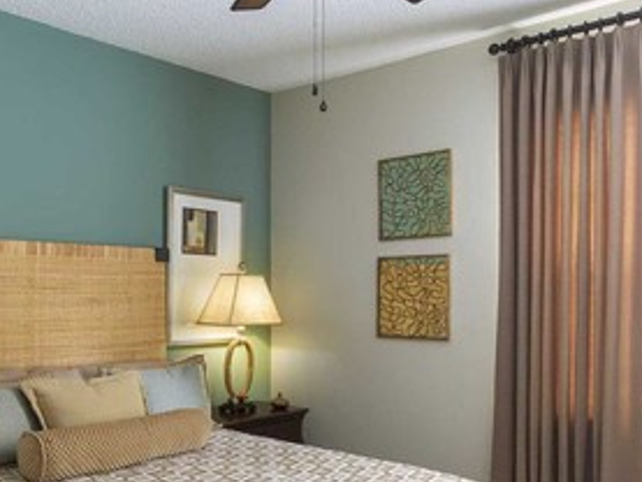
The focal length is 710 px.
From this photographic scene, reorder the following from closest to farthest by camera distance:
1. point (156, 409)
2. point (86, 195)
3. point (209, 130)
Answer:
1. point (156, 409)
2. point (86, 195)
3. point (209, 130)

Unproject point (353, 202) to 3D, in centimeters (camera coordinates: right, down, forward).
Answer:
(18, -21, 428)

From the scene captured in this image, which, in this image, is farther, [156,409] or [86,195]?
[86,195]

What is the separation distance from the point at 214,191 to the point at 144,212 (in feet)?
1.76

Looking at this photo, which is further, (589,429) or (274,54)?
(274,54)

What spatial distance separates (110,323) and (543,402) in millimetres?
2170

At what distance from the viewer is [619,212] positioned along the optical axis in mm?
3205

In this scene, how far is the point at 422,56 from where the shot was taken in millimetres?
4053

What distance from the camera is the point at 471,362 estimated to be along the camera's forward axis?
372cm

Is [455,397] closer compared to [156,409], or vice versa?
[156,409]

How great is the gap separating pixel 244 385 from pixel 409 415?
1.06 m

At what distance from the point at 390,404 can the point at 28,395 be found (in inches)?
80.8

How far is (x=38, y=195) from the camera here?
342 centimetres

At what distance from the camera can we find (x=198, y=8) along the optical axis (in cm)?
338

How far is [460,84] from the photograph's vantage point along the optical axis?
153 inches

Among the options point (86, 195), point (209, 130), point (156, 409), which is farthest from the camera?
point (209, 130)

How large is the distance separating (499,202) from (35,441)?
244cm

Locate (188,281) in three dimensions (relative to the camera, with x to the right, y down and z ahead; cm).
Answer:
(-77, 24, 409)

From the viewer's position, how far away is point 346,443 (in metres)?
4.17

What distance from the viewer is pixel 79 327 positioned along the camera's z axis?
3.45m

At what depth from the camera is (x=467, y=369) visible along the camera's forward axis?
3735 millimetres

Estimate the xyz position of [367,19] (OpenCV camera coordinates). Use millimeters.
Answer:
(208, -1036, 3564)

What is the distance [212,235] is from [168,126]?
0.67 meters
